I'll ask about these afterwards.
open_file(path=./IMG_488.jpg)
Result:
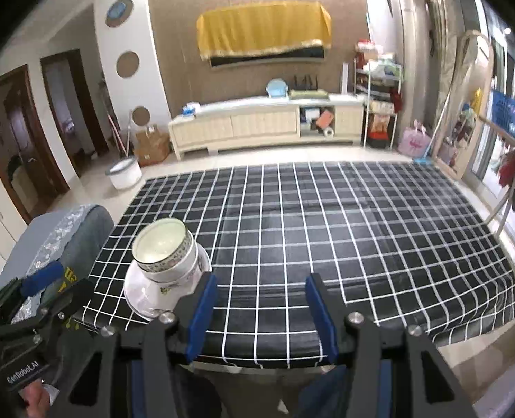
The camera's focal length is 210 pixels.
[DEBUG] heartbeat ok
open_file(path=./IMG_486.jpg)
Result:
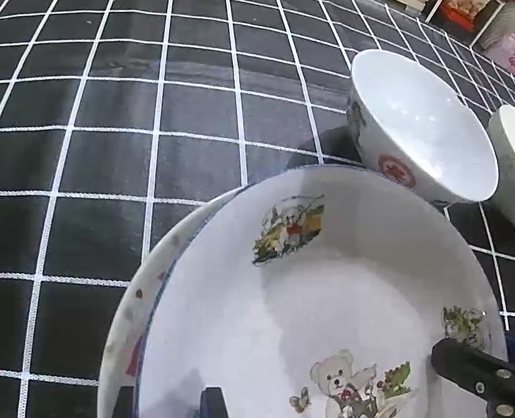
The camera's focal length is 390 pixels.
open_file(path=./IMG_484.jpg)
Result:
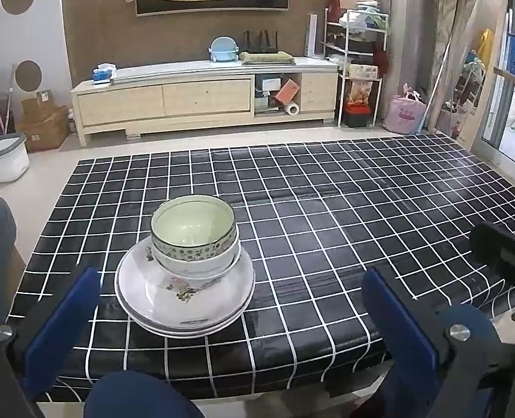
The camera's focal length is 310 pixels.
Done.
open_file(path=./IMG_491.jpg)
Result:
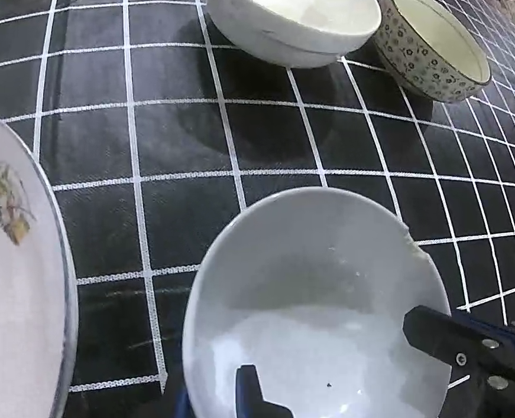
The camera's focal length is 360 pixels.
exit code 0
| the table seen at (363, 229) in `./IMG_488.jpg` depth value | 44.2 cm |
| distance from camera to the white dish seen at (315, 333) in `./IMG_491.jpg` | 15.3 cm |
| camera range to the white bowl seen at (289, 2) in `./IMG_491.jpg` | 23.2 cm |
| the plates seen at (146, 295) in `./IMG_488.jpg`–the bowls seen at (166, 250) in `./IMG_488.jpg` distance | 11.6 cm |
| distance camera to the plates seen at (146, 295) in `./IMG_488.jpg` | 35.1 cm |
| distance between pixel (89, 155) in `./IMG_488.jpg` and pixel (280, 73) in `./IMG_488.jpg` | 336.1 cm |
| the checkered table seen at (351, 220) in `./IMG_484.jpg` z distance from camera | 56.7 cm |
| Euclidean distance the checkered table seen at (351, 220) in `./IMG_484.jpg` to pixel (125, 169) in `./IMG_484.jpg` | 51.6 cm |
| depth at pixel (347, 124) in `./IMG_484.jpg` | 220.7 cm |
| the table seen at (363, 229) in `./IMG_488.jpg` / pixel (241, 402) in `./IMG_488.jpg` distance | 66.5 cm |
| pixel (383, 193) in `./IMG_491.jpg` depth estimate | 22.7 cm |
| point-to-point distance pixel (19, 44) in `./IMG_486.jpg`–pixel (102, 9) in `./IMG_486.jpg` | 7.9 cm |
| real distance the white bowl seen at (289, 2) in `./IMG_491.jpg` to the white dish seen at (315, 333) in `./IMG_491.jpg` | 21.8 cm |
